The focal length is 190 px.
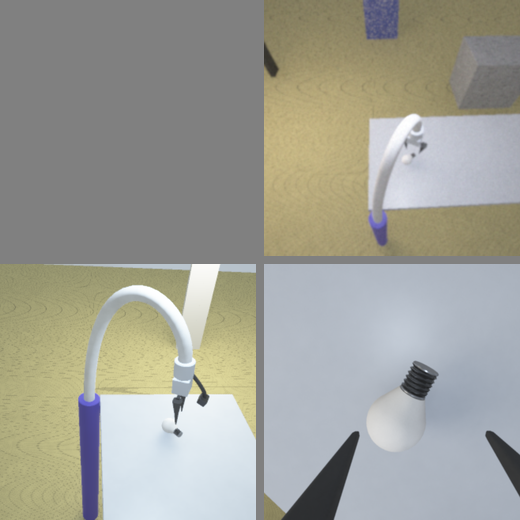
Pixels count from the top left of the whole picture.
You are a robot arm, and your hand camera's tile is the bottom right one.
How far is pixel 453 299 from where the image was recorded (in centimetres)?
16.8

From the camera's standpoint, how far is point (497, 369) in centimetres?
18.7

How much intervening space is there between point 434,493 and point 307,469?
6.59 inches

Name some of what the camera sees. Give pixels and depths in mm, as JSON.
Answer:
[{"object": "bulb", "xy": [401, 411], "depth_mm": 156}]

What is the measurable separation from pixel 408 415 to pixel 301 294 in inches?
5.69

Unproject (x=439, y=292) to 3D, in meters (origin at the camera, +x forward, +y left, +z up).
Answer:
(0.166, -0.042, 0.089)

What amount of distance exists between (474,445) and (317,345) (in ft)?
0.67

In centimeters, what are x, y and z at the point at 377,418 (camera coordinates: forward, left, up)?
(16.0, 1.2, -2.2)

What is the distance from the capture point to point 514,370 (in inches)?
7.33

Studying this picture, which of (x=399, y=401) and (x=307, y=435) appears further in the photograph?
(x=307, y=435)

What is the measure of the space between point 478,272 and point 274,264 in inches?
6.94

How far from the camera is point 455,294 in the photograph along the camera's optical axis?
0.17 metres

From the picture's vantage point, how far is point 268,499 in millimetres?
1490

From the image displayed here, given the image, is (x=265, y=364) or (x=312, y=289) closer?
(x=312, y=289)

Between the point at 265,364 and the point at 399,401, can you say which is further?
the point at 265,364

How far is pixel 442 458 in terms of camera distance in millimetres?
228

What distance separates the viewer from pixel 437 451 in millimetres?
225

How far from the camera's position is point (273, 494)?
0.26 meters
